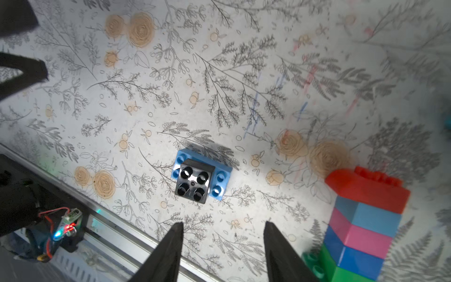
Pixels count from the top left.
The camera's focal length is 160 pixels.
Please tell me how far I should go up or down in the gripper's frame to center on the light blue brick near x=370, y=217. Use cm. 2.4 down
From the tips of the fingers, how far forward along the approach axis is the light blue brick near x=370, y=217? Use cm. 2.9
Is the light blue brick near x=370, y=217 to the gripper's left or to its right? right
